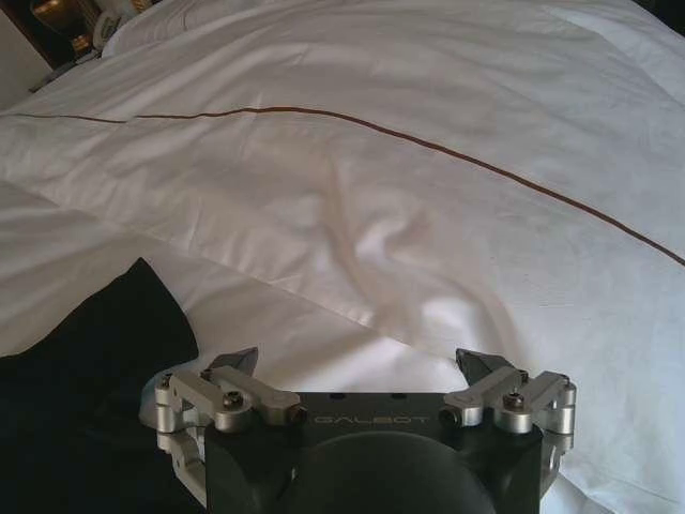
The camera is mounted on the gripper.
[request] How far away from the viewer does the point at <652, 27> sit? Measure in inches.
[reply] 18.3 inches
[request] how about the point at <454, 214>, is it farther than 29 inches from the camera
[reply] no
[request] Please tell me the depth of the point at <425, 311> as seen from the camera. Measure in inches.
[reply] 11.7 inches
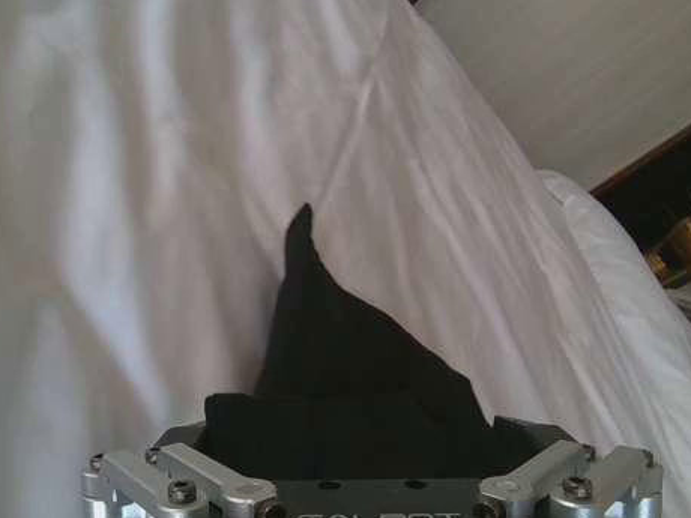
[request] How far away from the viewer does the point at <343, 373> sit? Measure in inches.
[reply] 12.2 inches
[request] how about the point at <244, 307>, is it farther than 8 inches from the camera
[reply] yes
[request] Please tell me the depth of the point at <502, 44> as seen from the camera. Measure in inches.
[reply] 129.6 inches
